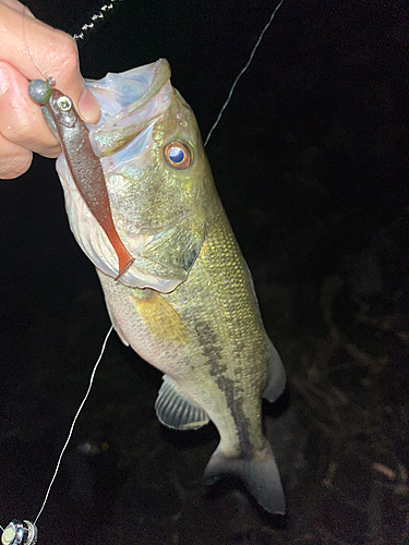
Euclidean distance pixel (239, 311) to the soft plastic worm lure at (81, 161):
129 mm
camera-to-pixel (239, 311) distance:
253 mm
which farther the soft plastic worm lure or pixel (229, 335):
pixel (229, 335)
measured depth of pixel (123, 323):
246 mm
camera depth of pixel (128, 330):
248 mm
